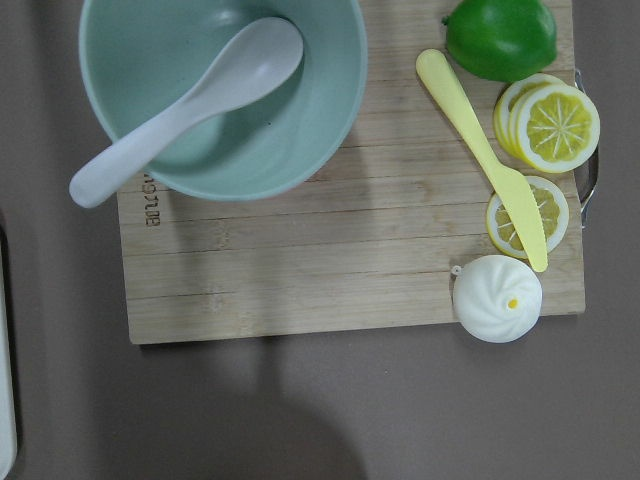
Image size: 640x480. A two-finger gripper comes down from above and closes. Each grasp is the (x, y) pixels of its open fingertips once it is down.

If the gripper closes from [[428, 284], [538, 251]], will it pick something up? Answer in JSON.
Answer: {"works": false, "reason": "slips"}

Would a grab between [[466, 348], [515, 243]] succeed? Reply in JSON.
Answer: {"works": true}

